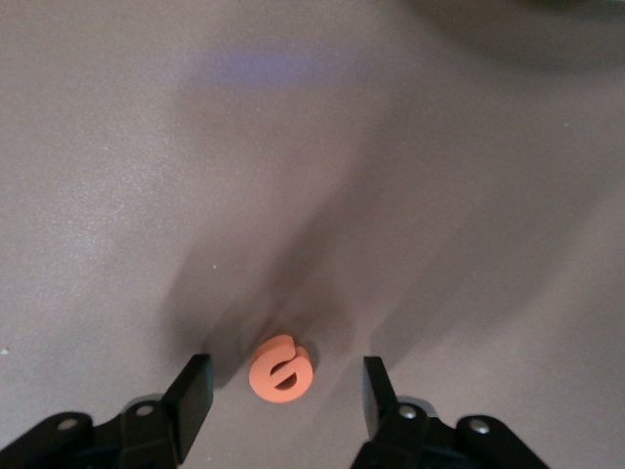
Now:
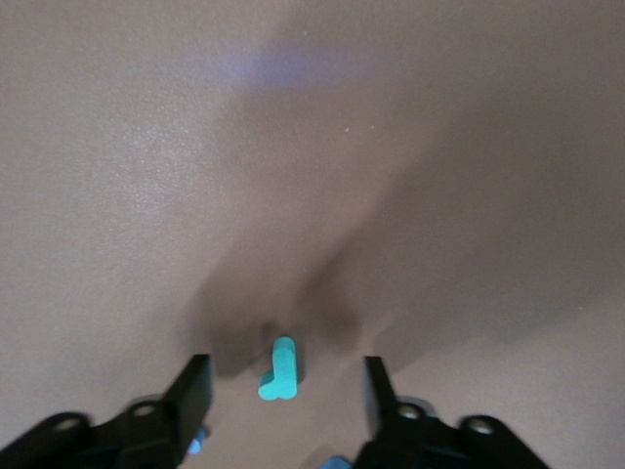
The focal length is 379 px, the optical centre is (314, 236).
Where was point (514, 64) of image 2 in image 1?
[331, 406]
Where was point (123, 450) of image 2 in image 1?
on the gripper
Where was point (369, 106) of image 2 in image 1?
[222, 445]
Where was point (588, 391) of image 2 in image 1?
out of view
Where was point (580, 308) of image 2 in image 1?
out of view
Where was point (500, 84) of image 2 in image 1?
[323, 418]
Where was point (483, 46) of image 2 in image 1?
[305, 398]
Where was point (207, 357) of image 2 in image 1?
on the gripper
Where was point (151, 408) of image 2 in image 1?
on the gripper
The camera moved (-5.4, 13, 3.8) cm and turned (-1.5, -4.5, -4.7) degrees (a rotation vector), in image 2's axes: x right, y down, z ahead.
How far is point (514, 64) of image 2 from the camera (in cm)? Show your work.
Same point in image 1: (331, 406)
Lens distortion: small
With the camera's turn undone = (331, 406) rotated by (1.5, 4.5, 4.7) degrees = (347, 397)
Disparity in y = 397 - 64 = 333 px
Pixels from centre = 397 - 236 = 161 px
Depth = (focal length * move down - pixels from centre * move ahead) / disparity = (379 * 13 - 161 * 3.8) / 333 = (4927 - 611.8) / 333 = 4315.2 / 333 = 13.0 cm
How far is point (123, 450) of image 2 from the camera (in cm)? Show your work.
Same point in image 1: it moves with the camera, so can't triangulate
Depth by eye: about 9.2 cm
